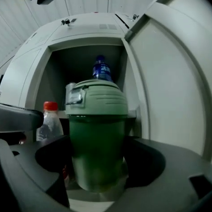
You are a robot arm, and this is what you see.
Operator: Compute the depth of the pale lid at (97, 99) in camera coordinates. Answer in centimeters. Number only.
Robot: 7.5
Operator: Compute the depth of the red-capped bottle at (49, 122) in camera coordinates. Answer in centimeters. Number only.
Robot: 10.6
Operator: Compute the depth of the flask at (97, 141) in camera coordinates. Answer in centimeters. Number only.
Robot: 7.6
